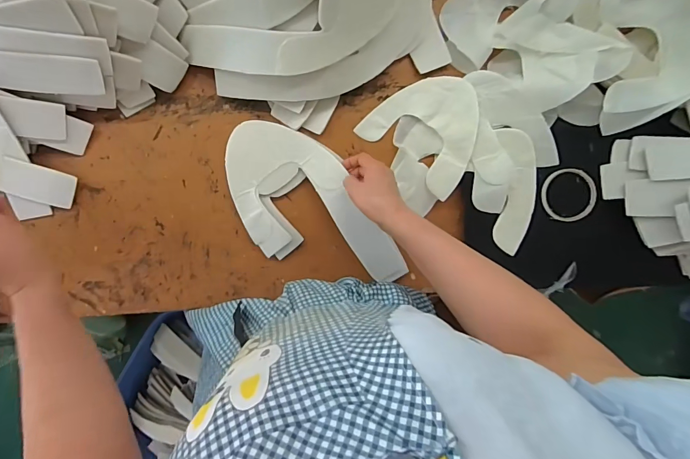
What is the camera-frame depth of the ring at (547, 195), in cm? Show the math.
Opposite edges: (540, 195), (597, 195)
True size across the view ~ 9.4 cm
Size in the image = 597 - 540 = 57 px
Focal length ~ 370 px
Depth = focal length * true size / size in the image = 370 * 9.4 / 57 = 61.0 cm
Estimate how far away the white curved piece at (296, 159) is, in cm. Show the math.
Opposite edges: (275, 123), (378, 281)
True size across the view ~ 30.2 cm
Size in the image = sqrt((378 - 275)**2 + (281 - 123)**2) = 189 px
Depth = focal length * true size / size in the image = 370 * 30.2 / 189 = 59.1 cm
